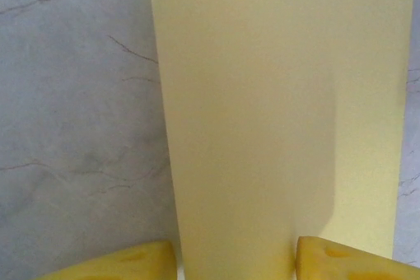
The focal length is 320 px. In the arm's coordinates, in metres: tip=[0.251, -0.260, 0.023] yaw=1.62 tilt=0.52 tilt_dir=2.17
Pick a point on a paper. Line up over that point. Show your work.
Paper: pixel (284, 81)
Spot straight below the gripper: (231, 253)
Gap right in the image ≈ 0.018 m
Gap up in the image ≈ 0.048 m
Image right, in the arm's axes = (cos(yaw), sin(yaw)) = (cos(1.62), sin(1.62)) = (-0.049, 0.999)
Image up, in the arm's axes = (-sin(yaw), cos(yaw)) = (-0.999, -0.049)
Move = gap right · image right + gap up · image up = 0.018 · (-0.049, 0.999) + 0.048 · (-0.999, -0.049) = (-0.049, 0.016) m
Target = tip + move = (0.251, -0.260) + (-0.049, 0.016) = (0.202, -0.244) m
Distance to move = √((-0.049)² + 0.016²) = 0.052 m
Lined up before the move (within 0.02 m)? 0.052 ≥ 0.02, so no
